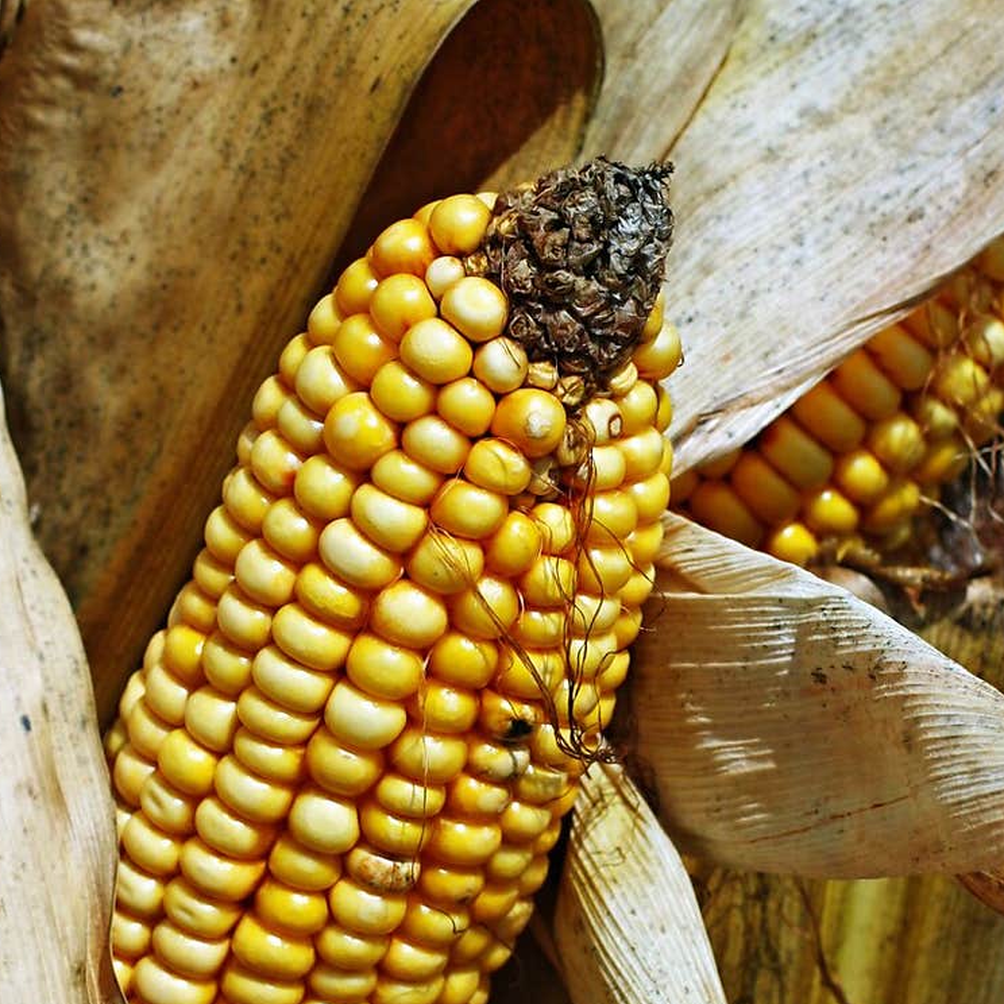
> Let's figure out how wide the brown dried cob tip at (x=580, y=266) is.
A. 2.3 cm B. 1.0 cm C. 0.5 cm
A
